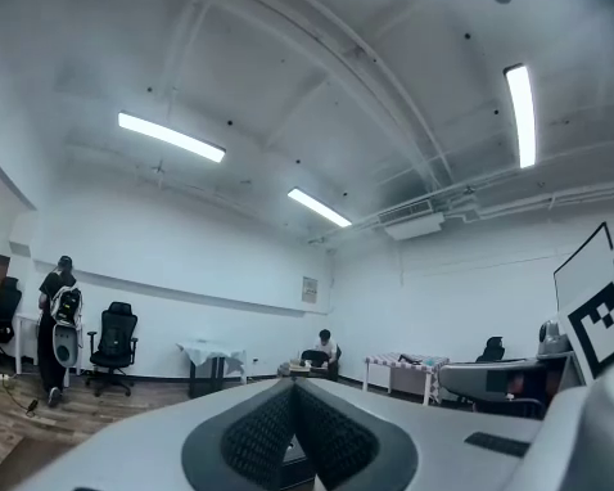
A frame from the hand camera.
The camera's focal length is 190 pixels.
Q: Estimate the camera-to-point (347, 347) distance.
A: ~12.9 ft
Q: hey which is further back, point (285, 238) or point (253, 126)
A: point (285, 238)
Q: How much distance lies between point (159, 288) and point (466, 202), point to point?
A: ~16.6 ft
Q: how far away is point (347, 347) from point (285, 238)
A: ~9.3 ft
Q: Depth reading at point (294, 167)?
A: ~10.2 ft
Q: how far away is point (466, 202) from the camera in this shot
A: ~8.8 ft
